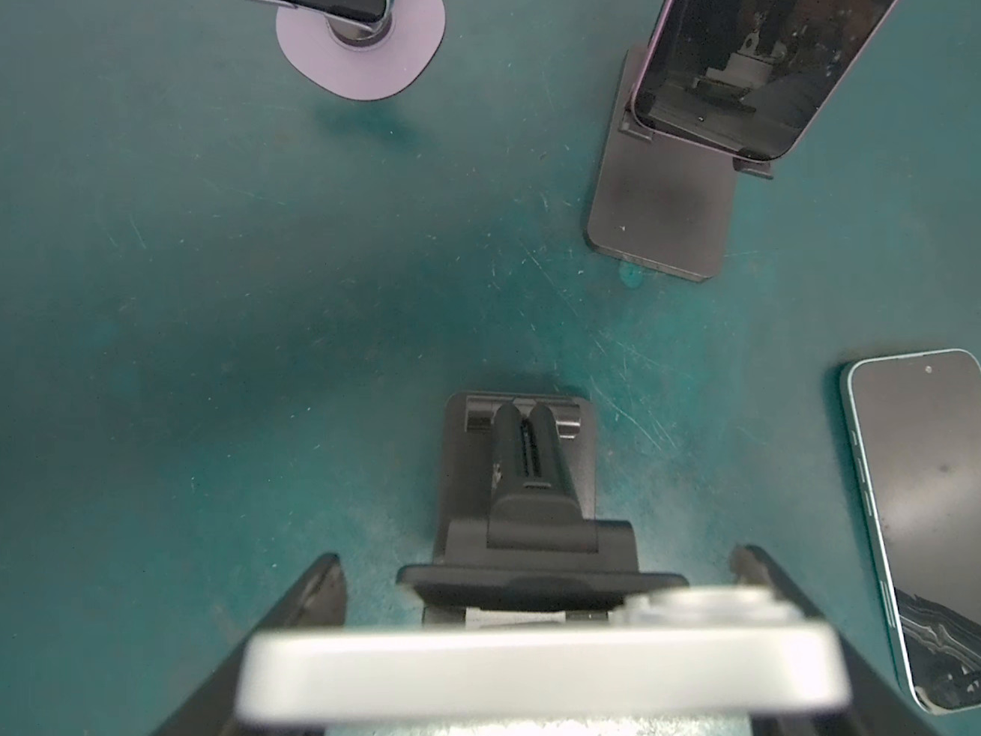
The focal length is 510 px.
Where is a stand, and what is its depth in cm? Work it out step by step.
Pixel: (661, 207)
Endpoints: (604, 149), (736, 179)
Span in pixels = √((736 - 604)² + (179 - 149)²) = 135 px
Real span ≈ 7.1 cm
Depth = focal length · real span / span in pixels = 510 · 7.1 / 135 = 26.8 cm
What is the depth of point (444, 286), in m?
0.248
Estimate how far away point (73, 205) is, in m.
0.240
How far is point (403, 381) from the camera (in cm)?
23.7
